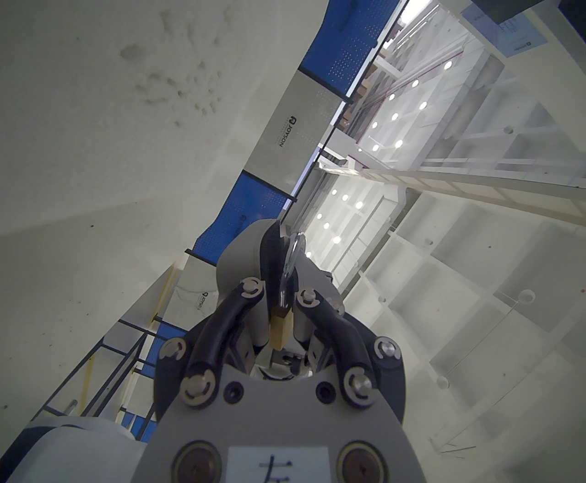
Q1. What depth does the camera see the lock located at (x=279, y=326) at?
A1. 12.4cm.

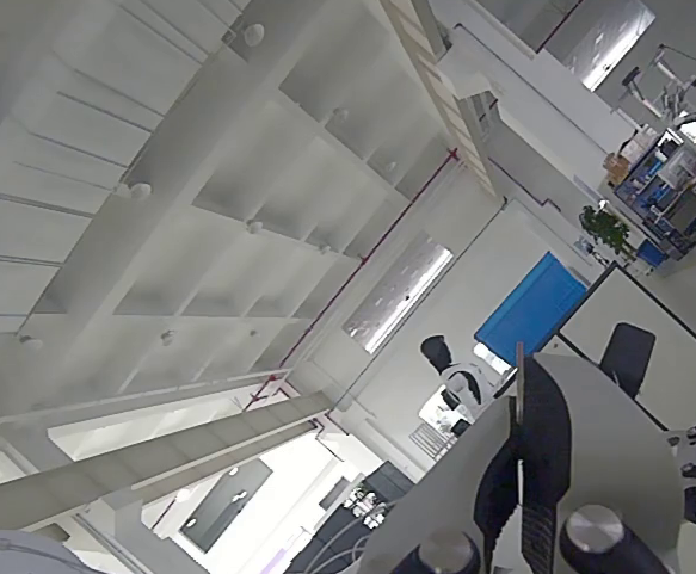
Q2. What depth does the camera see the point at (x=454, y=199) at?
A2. 659.7cm.

